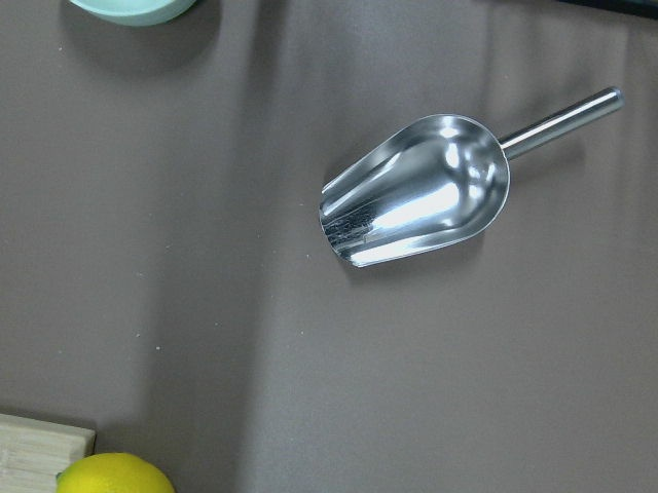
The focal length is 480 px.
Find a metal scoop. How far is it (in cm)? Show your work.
Pixel: (433, 185)
Opposite edges: (327, 237), (620, 90)
Size in pixels = sqrt((620 - 327)^2 + (237 - 90)^2) = 328 px
Actual size: about 24.2 cm
Depth = focal length * actual size / size in pixels = 480 * 24.2 / 328 = 35.4 cm
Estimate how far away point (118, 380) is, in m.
0.388
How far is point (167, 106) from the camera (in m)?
0.397
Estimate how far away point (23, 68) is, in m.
0.396
